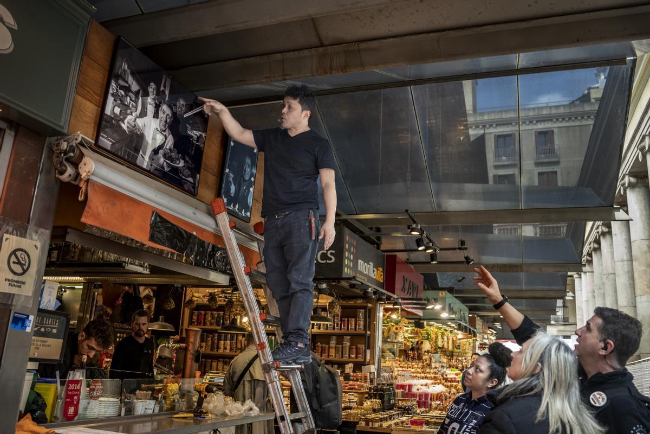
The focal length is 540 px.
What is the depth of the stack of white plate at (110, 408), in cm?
397.1
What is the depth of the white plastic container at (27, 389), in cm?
332.6
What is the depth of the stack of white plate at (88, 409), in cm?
380.7
